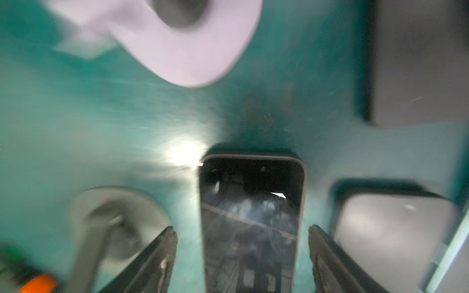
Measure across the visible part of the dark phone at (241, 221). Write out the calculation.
Real span ≈ 7.6 cm
Edge pixels: (201, 221), (299, 221)
Apparent span = 299 − 201 = 98 px
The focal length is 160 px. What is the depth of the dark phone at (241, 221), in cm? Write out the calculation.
Distance = focal length × real span / apparent span = 160 × 7.6 / 98 = 12.4 cm
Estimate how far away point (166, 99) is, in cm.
11.2
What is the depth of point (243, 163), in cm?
11.6
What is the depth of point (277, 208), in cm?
12.4
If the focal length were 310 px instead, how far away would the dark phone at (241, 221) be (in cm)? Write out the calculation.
Distance = focal length × real span / apparent span = 310 × 7.6 / 98 = 24.0 cm
